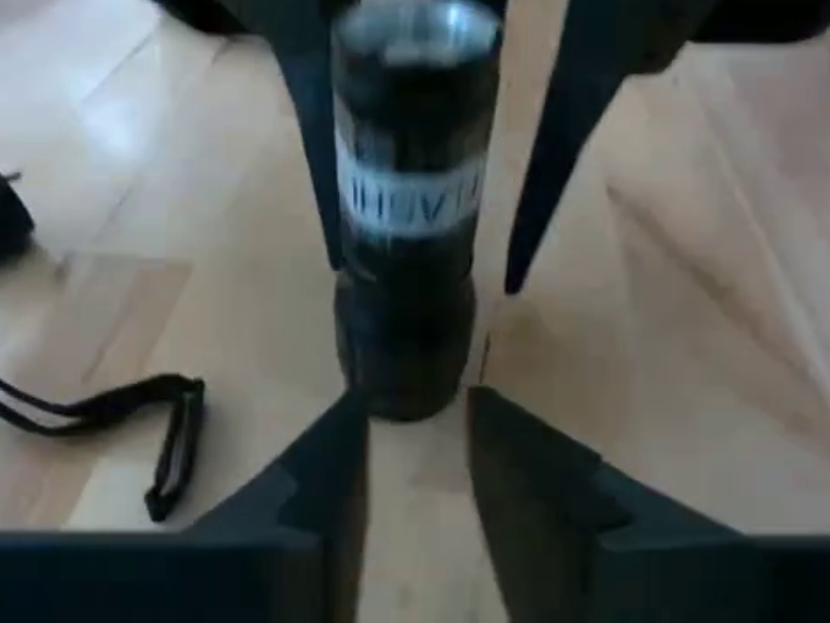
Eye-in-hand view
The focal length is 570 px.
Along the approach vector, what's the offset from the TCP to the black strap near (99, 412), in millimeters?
around 32mm

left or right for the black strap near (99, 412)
left

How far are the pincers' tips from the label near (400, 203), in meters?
around 0.039m

